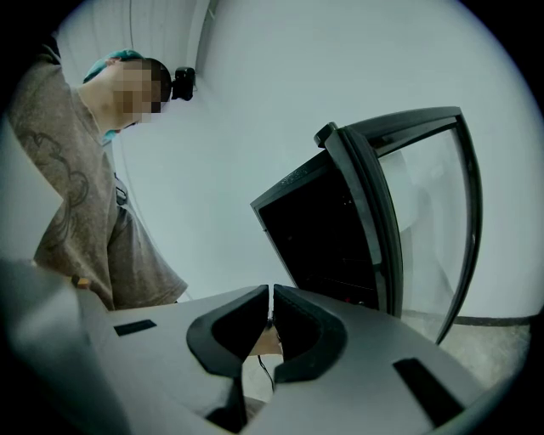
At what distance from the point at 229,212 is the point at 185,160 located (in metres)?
0.578

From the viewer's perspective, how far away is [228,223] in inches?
39.03

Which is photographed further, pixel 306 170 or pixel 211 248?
pixel 211 248

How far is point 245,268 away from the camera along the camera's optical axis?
1.018 metres

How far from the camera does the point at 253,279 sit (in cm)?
104.3

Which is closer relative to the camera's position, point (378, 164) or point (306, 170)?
point (378, 164)

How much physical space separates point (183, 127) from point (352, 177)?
4.653ft

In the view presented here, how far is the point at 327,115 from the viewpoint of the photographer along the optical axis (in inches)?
17.83

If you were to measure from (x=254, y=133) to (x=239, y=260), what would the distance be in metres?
0.972

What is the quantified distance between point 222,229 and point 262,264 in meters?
0.451

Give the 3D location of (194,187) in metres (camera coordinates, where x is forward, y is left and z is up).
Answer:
(0.900, 0.607, 0.264)

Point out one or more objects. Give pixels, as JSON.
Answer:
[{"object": "door", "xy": [425, 213]}]

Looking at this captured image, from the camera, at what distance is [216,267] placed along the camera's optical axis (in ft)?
3.018

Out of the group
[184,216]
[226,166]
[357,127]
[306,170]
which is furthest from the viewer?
[226,166]

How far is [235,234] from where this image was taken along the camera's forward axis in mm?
1007

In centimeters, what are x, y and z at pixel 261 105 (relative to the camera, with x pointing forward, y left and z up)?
(66.1, 6.8, 74.1)

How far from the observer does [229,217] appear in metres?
1.002

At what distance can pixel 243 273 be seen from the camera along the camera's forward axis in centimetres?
101.0
